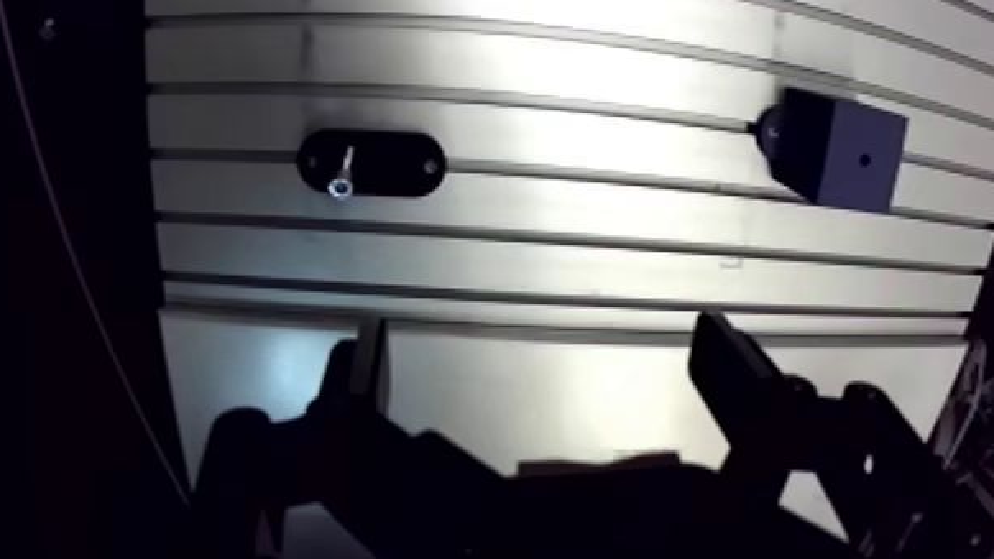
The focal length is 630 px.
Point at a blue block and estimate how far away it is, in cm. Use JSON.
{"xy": [843, 150], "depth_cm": 36.1}
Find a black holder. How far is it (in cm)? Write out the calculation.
Position in the image: (395, 163)
Edges: (296, 163), (446, 163)
Apparent size = 446 - 296 = 150 px
Physical size: about 10.4 cm
Depth = focal length * physical size / apparent size = 630 * 10.4 / 150 = 43.7 cm
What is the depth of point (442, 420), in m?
0.514
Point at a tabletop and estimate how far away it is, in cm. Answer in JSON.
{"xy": [562, 272], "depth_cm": 47.4}
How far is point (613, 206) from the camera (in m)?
0.454
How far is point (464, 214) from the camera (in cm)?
45.8
